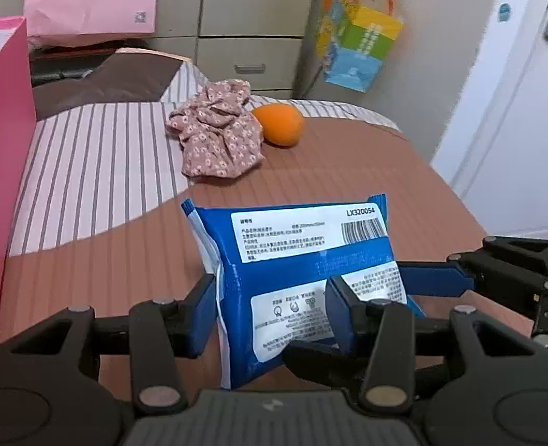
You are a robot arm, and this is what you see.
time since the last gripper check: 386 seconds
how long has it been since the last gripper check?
386 seconds
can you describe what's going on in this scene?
a black gripper is reaching toward a blue and white packet lying on a brown tabletop with pale streaks across it. behind the packet there's a crumpled brownish cloth and a round orange item, and something pink is at the left edge.
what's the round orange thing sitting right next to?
the crumpled patterned cloth
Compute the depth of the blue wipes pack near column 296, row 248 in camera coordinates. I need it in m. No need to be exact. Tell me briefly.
Measured from the camera, the blue wipes pack near column 296, row 248 is 0.17 metres away.
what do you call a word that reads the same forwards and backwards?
it's called a palindrome, like "level".
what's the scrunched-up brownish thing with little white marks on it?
it looks like a crumpled piece of patterned cloth.
